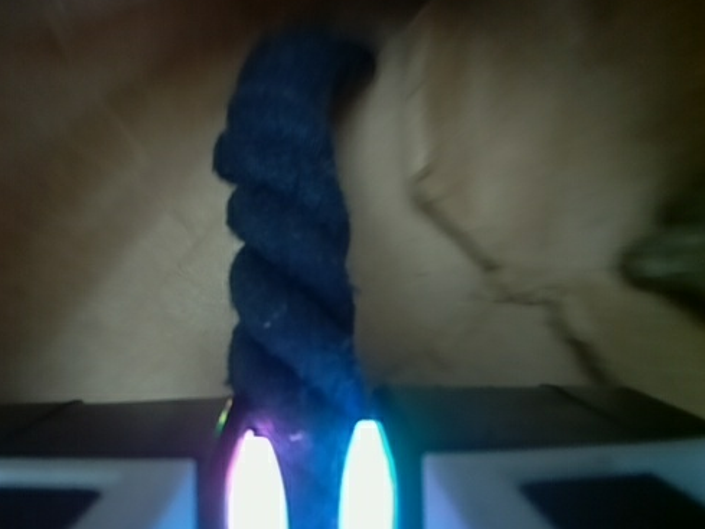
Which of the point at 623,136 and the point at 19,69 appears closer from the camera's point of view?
the point at 19,69

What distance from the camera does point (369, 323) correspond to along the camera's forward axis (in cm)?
12.5

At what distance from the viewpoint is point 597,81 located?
0.124 meters

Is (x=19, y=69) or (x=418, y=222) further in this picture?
(x=418, y=222)

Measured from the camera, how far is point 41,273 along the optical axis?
110mm

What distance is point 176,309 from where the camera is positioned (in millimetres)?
121

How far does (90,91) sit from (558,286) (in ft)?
0.404

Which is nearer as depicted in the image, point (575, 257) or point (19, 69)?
point (19, 69)

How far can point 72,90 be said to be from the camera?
0.322ft

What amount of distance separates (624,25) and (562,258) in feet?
0.194

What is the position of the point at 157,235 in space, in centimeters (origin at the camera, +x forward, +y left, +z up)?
(11.9, 5.1, 0.8)

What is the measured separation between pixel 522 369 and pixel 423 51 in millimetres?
85

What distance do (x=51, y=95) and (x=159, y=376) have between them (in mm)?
73

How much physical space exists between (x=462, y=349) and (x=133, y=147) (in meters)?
0.099

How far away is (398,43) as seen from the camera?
0.124 meters

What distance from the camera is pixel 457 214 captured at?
0.386 feet

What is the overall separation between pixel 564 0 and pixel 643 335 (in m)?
0.085

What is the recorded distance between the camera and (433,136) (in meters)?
0.118

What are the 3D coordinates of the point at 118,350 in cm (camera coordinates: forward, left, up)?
(11.9, 6.1, -2.3)

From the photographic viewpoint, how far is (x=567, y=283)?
0.125 meters

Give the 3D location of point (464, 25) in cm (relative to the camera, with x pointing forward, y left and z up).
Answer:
(12.0, -2.8, 6.0)
